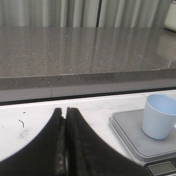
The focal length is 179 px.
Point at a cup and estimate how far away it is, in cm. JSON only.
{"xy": [160, 115], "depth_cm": 37.0}
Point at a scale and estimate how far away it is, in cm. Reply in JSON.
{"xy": [140, 139], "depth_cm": 41.0}
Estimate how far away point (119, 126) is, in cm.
44.3
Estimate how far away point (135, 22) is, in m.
1.198
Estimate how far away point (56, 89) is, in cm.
57.1
